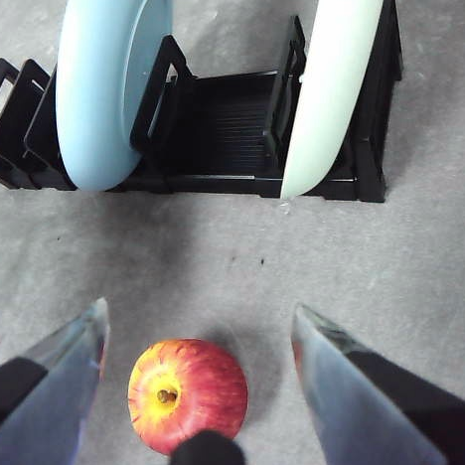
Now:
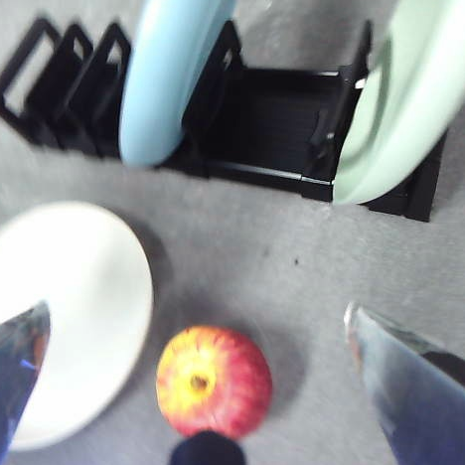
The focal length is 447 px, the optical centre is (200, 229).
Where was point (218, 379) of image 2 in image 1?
[182, 390]
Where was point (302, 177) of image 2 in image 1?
[254, 177]
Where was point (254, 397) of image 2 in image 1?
[221, 404]
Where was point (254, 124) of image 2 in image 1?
[209, 133]
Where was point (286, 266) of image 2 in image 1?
[253, 268]
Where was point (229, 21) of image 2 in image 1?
[168, 36]
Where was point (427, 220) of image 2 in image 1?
[382, 200]
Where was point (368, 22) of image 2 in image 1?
[297, 18]
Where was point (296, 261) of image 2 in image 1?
[262, 261]
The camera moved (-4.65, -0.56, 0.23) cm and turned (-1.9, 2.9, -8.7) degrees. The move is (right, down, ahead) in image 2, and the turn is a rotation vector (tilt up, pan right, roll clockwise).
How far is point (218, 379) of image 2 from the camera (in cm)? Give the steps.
Match in image 1: (182, 390)
Lens distortion: small
With the camera's turn undone = (182, 390) rotated by (1.9, -2.9, 8.7) degrees = (137, 368)
Disparity in x = 137 − 218 = -81 px
Pixels from centre = 137 − 200 = -63 px
Depth = (focal length × move right − pixels from centre × move ahead) ÷ disparity = (447 × (-4.65) − (-63) × 0.23) ÷ (-81) = (-2078.55 − (-14.49)) ÷ (-81) = -2064.06 ÷ (-81) = 25.5 cm
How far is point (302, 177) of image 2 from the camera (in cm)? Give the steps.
Match in image 1: (254, 177)
Lens distortion: small
With the camera's turn undone = (254, 177) rotated by (1.9, -2.9, 8.7) degrees = (240, 169)
Disparity in x = 240 − 302 = -62 px
Pixels from centre = 240 − 200 = 40 px
Depth = (focal length × move right − pixels from centre × move ahead) ÷ disparity = (447 × (-4.65) − 40 × 0.23) ÷ (-62) = (-2078.55 − 9.2) ÷ (-62) = -2087.75 ÷ (-62) = 33.7 cm
